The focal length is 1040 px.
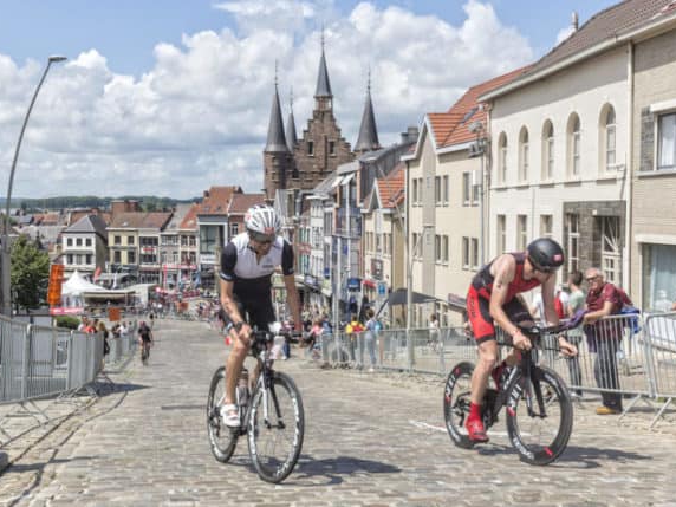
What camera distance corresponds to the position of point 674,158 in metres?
23.6

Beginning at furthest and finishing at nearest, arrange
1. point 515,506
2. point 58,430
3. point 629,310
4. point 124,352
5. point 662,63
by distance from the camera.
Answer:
point 124,352
point 662,63
point 629,310
point 58,430
point 515,506

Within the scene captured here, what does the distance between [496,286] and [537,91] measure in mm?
26773

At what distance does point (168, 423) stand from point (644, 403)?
5838 millimetres

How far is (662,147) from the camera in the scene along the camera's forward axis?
79.8 feet

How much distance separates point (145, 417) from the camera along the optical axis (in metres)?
12.0

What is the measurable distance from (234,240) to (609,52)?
22.0m

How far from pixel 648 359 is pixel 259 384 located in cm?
592

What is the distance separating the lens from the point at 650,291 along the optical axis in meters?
25.0

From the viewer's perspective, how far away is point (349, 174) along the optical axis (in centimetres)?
7976

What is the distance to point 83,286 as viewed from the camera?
56.4 metres

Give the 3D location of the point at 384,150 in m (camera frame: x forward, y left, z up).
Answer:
(74.53, -3.35, 7.38)

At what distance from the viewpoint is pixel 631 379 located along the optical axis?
11683 mm

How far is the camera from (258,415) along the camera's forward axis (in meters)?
6.84

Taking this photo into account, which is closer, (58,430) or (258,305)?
(258,305)

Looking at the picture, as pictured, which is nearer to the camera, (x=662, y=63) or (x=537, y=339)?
(x=537, y=339)

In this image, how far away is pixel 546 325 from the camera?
7.49 m

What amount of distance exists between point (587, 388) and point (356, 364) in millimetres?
17371

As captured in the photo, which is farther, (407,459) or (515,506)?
(407,459)

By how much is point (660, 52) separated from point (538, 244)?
18556 millimetres

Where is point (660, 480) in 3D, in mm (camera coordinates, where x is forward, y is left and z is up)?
(6720, -2080, -1466)

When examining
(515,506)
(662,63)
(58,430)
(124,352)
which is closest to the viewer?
(515,506)

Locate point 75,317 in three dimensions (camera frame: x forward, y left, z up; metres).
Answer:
(66.31, 16.84, -4.09)
